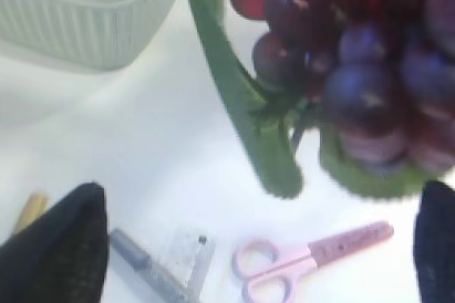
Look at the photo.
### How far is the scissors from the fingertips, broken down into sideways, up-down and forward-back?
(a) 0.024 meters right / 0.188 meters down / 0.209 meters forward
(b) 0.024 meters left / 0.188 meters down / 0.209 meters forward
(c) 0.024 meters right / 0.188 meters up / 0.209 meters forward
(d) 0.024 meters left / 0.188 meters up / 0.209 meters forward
a

